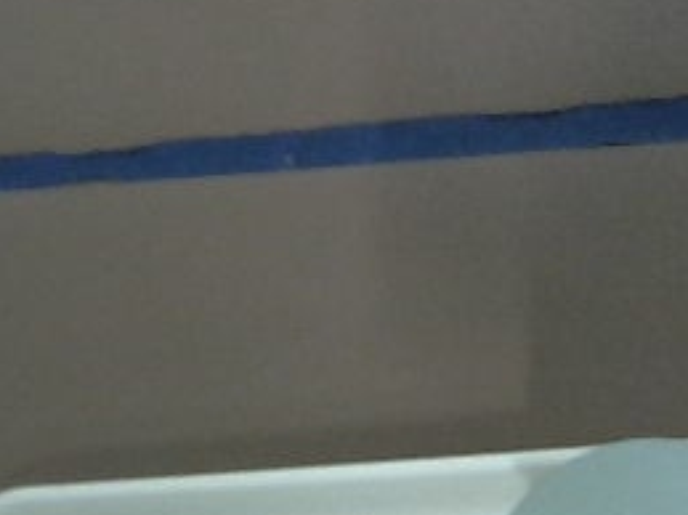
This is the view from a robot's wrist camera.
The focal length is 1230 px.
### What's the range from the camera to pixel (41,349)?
0.31 meters

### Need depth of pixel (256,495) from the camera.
0.28 meters

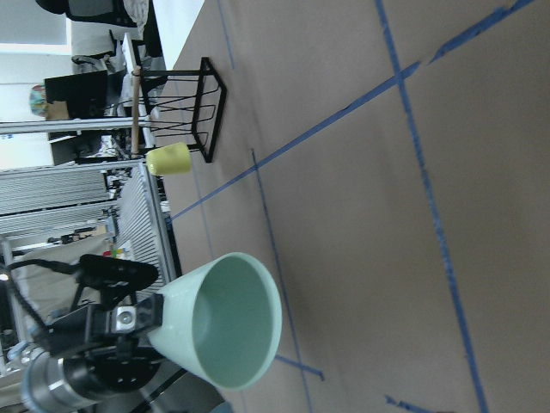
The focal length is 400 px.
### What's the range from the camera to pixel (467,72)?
0.37 meters

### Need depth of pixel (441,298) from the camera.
0.44 meters

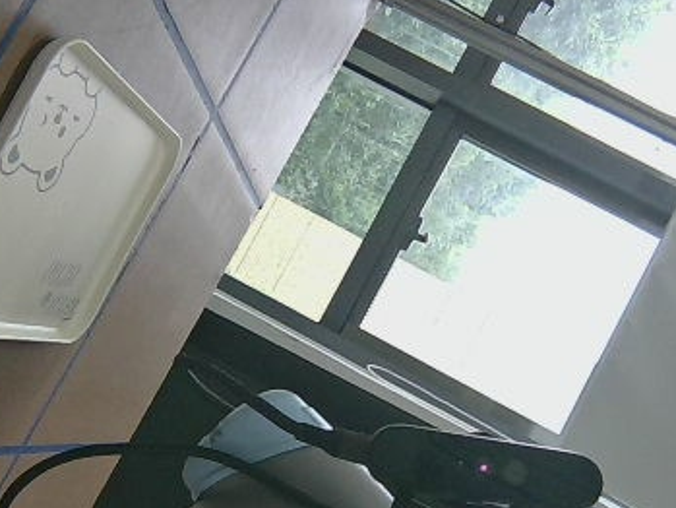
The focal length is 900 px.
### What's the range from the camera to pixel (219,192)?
1.11 meters

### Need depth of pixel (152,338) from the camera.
1.13 meters

